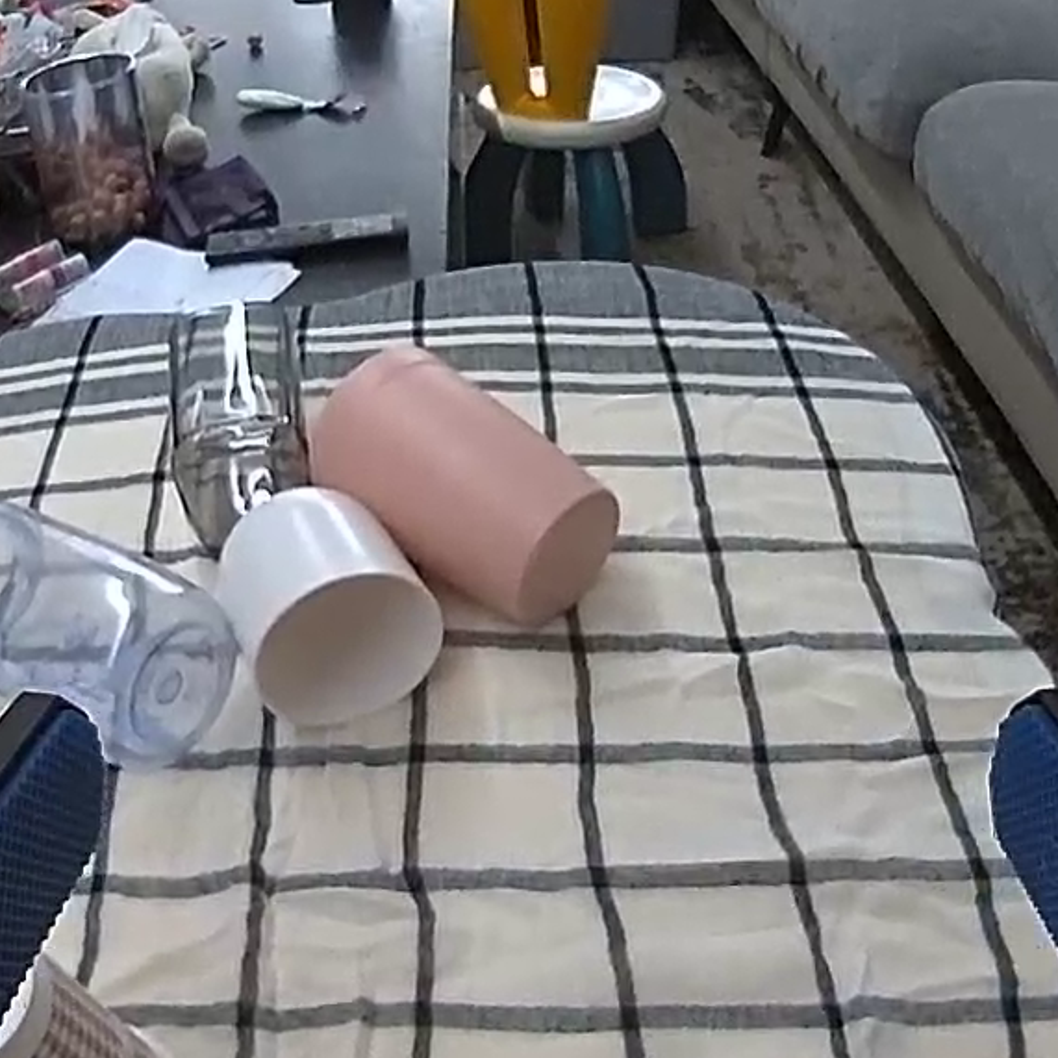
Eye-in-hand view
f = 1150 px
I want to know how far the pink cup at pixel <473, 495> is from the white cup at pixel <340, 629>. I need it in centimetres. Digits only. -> 6.9
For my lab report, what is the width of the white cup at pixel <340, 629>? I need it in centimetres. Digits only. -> 6.0
